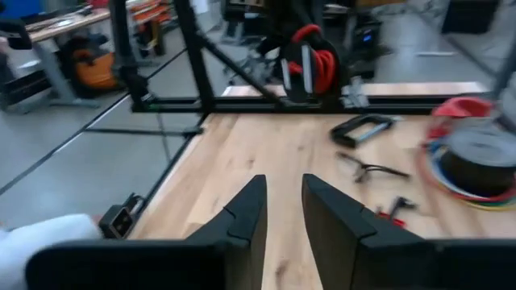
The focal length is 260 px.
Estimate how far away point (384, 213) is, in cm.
42.6
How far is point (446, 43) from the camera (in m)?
3.10
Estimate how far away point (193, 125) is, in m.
0.79
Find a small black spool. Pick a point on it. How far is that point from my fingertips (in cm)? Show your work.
Where the fingertips would meet: at (282, 187), depth ≈ 10.9 cm
Small black spool: at (479, 157), depth ≈ 41.9 cm
Ahead = object depth − fingertip depth = 41.9 − 10.9 = 31.0 cm
Right of the fingertips ≈ 35.0 cm
Down from the fingertips ≈ 0.6 cm
Distance = √(ahead² + right² + down²) = √(31.0² + 35.0² + 0.6²) = 46.8 cm
